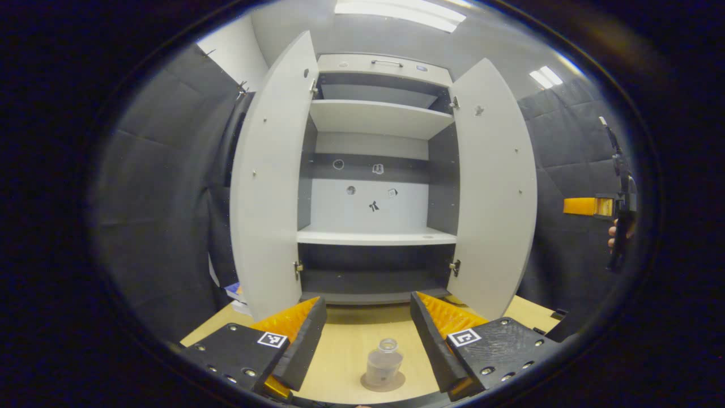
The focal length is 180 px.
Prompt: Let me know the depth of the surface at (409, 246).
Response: That's 706 mm.

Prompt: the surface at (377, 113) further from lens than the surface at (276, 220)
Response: Yes.

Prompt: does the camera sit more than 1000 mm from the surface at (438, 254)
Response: No.

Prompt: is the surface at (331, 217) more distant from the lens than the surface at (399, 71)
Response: Yes.

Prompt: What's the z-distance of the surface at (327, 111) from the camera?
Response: The camera is 519 mm from the surface at (327, 111).

